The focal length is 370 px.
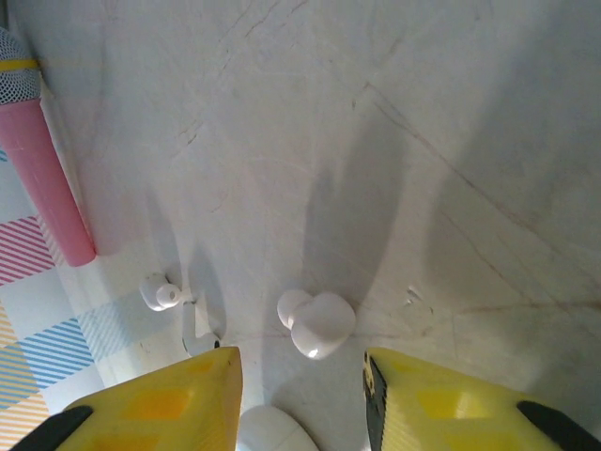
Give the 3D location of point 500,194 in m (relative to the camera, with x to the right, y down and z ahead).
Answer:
(0.037, -0.006, 0.066)

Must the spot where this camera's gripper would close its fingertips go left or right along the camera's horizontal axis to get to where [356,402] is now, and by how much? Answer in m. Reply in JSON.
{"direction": "right", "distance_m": 0.018}

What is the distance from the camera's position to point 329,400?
128 mm

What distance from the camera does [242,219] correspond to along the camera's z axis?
0.428 feet

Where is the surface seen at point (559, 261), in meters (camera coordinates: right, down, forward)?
(0.045, 0.006, 0.063)

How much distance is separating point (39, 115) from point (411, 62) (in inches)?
11.12

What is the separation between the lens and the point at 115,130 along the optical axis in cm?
19.2

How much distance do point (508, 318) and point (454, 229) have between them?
20 mm

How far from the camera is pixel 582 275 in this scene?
2.40 inches

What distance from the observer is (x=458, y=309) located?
8.0cm

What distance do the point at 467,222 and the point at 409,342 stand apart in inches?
1.44

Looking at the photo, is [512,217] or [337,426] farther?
[337,426]

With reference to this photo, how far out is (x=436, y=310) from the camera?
8.4cm

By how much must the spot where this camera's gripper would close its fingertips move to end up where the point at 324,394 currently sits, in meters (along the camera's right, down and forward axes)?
(0.008, 0.023, 0.036)

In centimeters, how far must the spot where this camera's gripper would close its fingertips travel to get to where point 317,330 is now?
1.1

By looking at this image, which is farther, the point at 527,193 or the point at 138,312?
the point at 138,312

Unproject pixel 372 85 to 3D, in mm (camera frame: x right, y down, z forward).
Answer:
(16, -30, 78)

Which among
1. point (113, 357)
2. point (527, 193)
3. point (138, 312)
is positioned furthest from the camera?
point (113, 357)

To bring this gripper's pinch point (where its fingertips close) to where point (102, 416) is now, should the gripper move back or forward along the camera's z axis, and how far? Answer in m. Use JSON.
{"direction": "back", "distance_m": 0.032}

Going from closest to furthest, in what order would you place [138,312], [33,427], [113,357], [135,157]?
[135,157] < [138,312] < [113,357] < [33,427]

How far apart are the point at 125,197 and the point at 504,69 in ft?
0.67

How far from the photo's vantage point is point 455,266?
7.7 centimetres

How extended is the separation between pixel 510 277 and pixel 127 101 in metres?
0.17

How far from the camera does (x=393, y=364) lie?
7.9 centimetres

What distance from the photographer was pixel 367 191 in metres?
0.09

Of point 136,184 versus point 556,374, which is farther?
point 136,184

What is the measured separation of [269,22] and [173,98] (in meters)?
0.06
